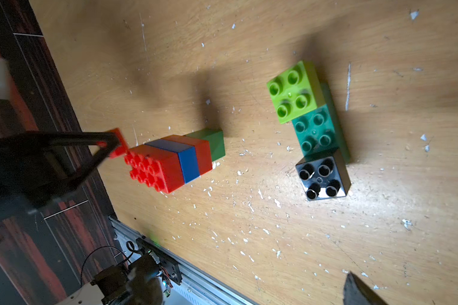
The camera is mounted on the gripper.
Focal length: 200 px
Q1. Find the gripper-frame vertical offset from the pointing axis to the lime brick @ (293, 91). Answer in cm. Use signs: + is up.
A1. 7.2

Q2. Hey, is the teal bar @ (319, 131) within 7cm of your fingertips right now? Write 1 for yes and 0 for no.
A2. 0

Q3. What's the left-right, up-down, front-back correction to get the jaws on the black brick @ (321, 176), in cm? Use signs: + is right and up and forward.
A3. [5.3, 1.9, 7.0]

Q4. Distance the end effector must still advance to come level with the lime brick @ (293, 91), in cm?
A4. 8.9

